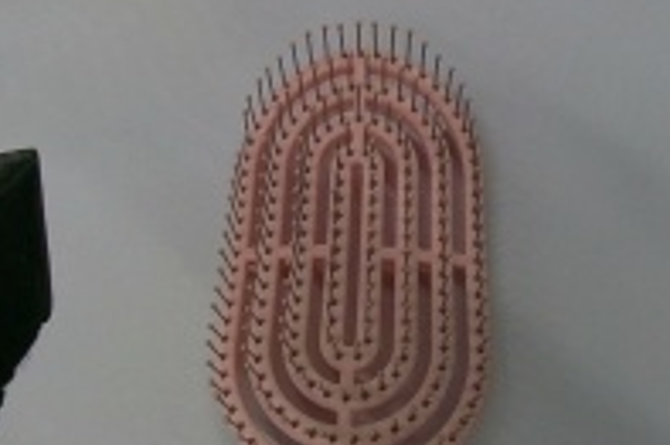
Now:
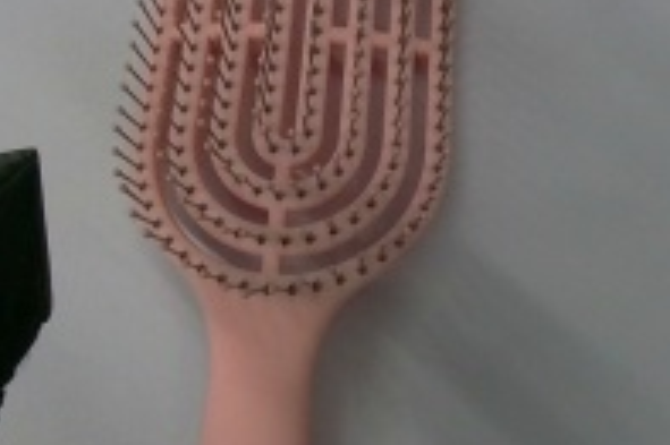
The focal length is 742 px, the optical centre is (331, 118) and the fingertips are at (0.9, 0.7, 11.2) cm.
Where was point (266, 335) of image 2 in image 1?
out of view
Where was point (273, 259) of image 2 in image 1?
out of view
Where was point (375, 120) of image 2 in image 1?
[425, 327]
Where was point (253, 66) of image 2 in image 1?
[318, 282]
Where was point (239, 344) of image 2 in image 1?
out of view
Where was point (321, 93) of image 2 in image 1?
[377, 304]
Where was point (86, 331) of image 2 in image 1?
out of view
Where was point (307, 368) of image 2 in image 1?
out of view
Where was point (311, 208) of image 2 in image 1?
[374, 408]
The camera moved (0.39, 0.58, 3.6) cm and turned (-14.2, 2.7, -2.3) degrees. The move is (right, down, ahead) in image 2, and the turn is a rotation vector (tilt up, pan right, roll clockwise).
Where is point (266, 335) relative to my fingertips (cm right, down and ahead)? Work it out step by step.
Match in image 1: out of view, so can't triangulate
Depth by eye ~ 14.3 cm
Right of the camera = (x - centre x) * depth / focal length = (266 - 331) * 14.3 / 742 = -1.3 cm
Down from the camera = (y - centre y) * depth / focal length = (335 - 118) * 14.3 / 742 = 4.2 cm
From the fingertips = (right, down, depth) - fingertips = (-1.3, 4.2, 14.3) - (0.9, 0.7, 11.2) = (-2.2, 3.5, 3.1) cm
Between the fingers? no
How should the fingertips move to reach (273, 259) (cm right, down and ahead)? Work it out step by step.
Match in image 1: out of view, so can't triangulate
Depth by eye ~ 14.9 cm
Right of the camera = (x - centre x) * depth / focal length = (273 - 331) * 14.9 / 742 = -1.2 cm
Down from the camera = (y - centre y) * depth / focal length = (259 - 118) * 14.9 / 742 = 2.8 cm
From the fingertips = (right, down, depth) - fingertips = (-1.2, 2.8, 14.9) - (0.9, 0.7, 11.2) = (-2.1, 2.1, 3.7) cm
Between the fingers? no
